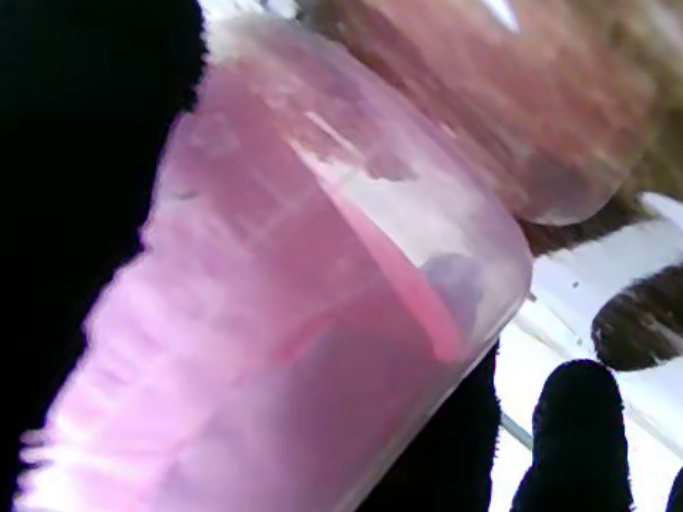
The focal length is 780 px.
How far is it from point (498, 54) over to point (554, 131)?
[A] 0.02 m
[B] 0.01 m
B
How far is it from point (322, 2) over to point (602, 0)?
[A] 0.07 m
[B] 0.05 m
B
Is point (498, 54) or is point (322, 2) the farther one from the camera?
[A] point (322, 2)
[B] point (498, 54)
A
